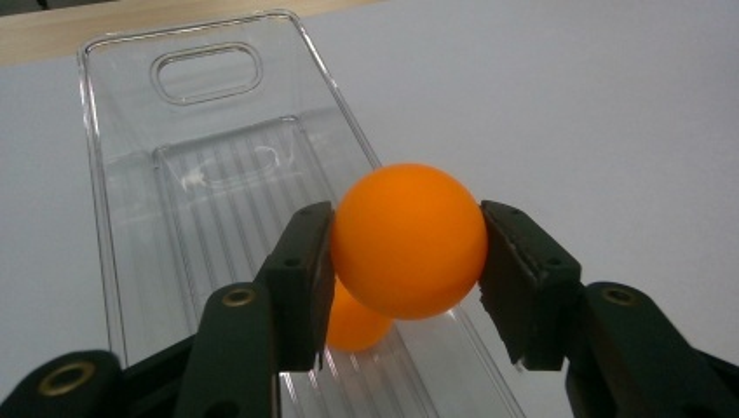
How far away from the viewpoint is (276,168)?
9.12 inches

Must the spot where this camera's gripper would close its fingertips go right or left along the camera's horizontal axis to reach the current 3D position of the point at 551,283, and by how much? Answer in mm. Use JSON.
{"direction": "right", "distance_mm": 23}

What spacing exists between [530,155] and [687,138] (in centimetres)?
13.2

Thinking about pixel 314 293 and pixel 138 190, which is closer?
pixel 314 293

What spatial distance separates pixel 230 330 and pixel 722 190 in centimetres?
33.3

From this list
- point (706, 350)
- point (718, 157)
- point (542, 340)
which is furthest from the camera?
point (718, 157)

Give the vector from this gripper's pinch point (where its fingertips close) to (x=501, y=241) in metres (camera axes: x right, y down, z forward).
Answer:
(0.018, -0.001, -0.033)

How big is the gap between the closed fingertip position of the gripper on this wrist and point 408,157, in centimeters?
14.0

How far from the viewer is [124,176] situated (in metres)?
0.217

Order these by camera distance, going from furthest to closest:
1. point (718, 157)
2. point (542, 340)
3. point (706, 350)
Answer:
point (718, 157)
point (706, 350)
point (542, 340)

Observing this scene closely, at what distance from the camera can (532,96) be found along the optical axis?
0.290 m

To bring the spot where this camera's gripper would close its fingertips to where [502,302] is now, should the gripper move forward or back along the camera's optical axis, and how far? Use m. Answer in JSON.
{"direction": "back", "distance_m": 0.032}

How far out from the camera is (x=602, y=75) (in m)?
0.312

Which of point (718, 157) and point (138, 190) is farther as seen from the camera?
point (718, 157)

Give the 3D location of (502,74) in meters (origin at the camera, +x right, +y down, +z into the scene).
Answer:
(0.106, -0.108, 0.300)

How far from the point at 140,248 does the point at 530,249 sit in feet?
0.643

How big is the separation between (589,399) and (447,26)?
1.064 feet

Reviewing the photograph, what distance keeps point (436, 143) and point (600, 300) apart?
0.655ft

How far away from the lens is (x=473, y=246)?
0.079m

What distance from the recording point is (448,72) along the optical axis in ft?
0.965

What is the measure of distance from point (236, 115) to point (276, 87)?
0.036m

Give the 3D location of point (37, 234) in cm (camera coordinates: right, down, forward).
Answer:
(-17.5, 1.3, 19.8)

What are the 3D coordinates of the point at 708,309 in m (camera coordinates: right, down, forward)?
(0.191, 0.056, 0.212)

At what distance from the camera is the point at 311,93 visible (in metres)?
0.264

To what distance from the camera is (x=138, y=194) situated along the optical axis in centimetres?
21.3

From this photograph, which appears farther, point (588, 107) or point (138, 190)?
point (588, 107)

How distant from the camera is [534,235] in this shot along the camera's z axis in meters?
0.078
